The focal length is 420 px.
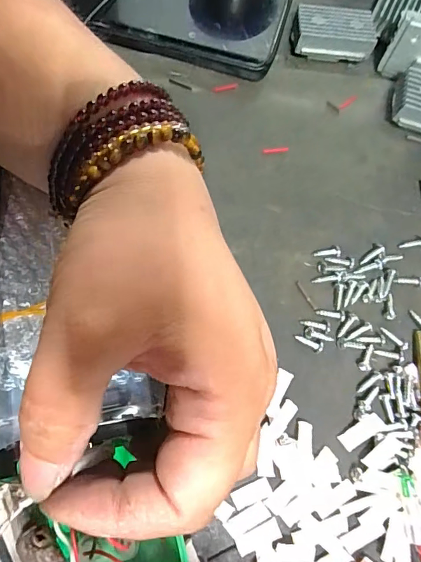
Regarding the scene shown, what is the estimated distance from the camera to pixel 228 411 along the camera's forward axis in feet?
0.373

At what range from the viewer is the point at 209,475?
11.3 cm

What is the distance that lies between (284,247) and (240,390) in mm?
132

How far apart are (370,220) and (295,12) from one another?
5.75 inches

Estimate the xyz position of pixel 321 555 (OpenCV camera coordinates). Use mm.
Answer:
(45, 118, 190)

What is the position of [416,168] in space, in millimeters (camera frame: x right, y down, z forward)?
(113, -64, 266)

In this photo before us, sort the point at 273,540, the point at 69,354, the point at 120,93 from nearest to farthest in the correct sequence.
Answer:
the point at 69,354 → the point at 120,93 → the point at 273,540

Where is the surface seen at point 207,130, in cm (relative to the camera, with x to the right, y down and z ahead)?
(-0.5, -8.8, 25.0)

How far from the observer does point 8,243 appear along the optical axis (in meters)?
0.185

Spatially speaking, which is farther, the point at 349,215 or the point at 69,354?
the point at 349,215

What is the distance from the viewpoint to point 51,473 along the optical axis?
0.387 ft

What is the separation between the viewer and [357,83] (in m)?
0.276

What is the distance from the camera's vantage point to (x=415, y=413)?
21.5 centimetres

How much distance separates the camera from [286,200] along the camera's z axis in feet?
0.795

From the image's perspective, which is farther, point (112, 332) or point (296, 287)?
point (296, 287)

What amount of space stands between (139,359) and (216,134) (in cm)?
17.2

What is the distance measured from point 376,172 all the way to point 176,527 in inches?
8.67

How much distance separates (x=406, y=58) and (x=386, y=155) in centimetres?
5.9

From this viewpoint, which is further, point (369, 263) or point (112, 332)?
point (369, 263)

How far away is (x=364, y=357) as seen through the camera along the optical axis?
0.728 feet

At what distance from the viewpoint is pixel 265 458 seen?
0.196 meters

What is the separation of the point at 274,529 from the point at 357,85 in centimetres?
24.9

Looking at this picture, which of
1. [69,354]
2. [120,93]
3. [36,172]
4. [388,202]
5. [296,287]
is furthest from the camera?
[388,202]
